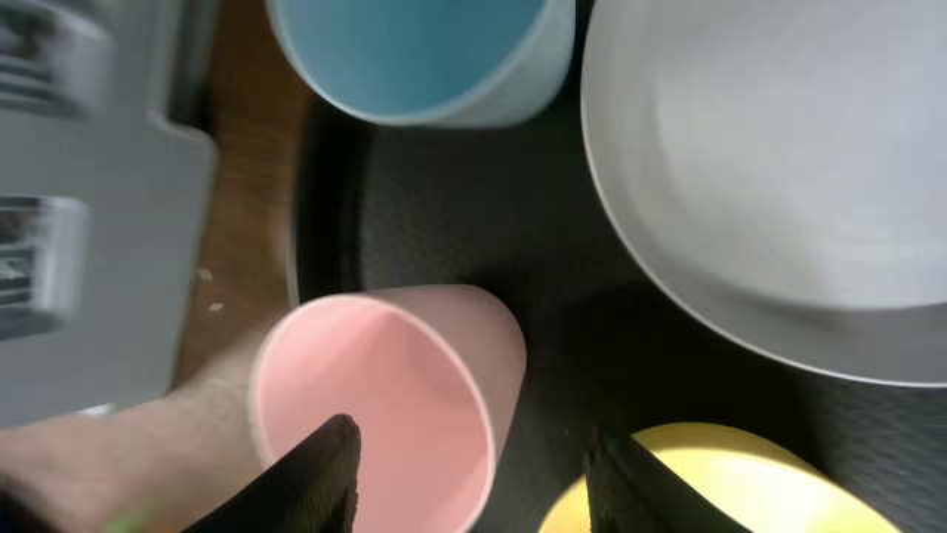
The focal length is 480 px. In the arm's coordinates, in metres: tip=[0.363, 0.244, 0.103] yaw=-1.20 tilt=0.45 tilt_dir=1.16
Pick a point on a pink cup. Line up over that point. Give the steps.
Pink cup: at (403, 357)
Going straight down, the gripper lands at: (557, 321)
Gap right in the picture ≈ -0.051 m
Gap up in the picture ≈ -0.010 m
Picture right, in the arm's axes = (cos(yaw), sin(yaw)) = (cos(-1.20), sin(-1.20)) = (0.362, -0.932)
Picture up, in the arm's axes = (-sin(yaw), cos(yaw)) = (0.932, 0.362)
Move = gap right · picture right + gap up · picture up = -0.051 · (0.362, -0.932) + (-0.010) · (0.932, 0.362) = (-0.028, 0.044) m
Target = tip + move = (0.363, 0.244) + (-0.028, 0.044) = (0.335, 0.288) m
Length of the move = √((-0.028)² + 0.044²) = 0.052 m
Already lined up (within 0.02 m)? 0.052 ≥ 0.02, so no
